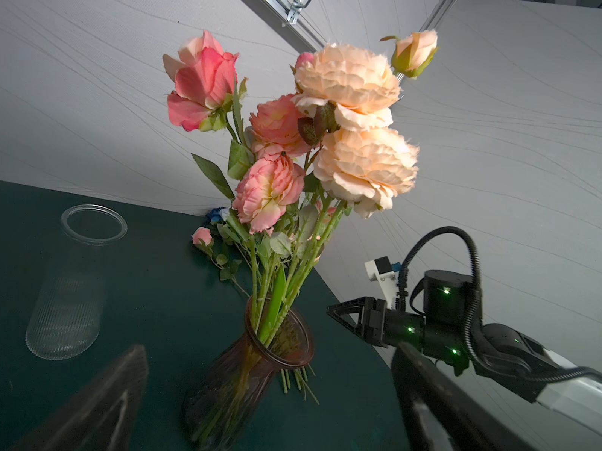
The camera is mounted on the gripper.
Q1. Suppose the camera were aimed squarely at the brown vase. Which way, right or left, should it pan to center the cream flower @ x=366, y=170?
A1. Right.

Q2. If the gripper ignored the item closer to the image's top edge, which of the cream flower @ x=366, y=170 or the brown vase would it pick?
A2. The brown vase.

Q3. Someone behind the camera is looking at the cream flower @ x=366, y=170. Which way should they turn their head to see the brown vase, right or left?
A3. Left.

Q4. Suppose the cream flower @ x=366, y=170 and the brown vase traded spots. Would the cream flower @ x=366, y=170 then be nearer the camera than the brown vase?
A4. No.

